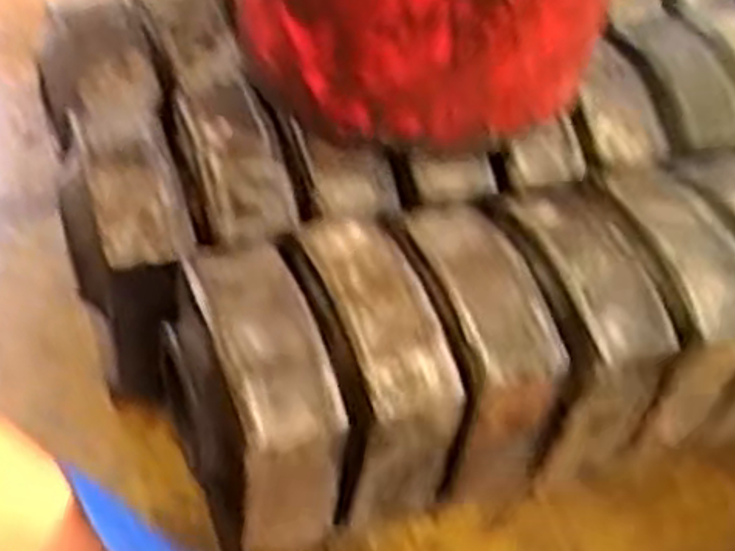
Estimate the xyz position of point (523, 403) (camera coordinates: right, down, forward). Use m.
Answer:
(0.100, 0.082, 0.671)

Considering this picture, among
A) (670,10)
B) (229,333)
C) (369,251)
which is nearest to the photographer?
(229,333)

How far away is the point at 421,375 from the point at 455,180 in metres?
0.18

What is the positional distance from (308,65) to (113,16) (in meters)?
0.23

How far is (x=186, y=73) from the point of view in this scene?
81.6 centimetres

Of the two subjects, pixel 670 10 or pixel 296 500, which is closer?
pixel 296 500

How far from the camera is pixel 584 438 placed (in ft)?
2.42

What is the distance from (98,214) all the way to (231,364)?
0.17 metres

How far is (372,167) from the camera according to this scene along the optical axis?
0.76 metres

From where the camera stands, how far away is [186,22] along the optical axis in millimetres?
867

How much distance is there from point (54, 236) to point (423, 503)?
413 millimetres

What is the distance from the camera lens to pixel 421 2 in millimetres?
643

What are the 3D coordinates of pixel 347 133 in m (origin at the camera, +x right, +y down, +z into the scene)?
(-0.014, -0.100, 0.743)

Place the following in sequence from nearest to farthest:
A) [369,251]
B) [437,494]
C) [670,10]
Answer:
[369,251], [437,494], [670,10]

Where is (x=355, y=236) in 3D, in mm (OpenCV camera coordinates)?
(-8, -26, 698)

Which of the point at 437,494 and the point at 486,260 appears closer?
the point at 486,260

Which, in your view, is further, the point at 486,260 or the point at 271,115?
the point at 271,115

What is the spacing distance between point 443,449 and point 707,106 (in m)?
0.41

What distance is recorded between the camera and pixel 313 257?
683 mm

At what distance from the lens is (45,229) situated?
36.83 inches

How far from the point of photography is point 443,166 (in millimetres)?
755

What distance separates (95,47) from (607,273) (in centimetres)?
42.4

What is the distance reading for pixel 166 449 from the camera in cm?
80.8
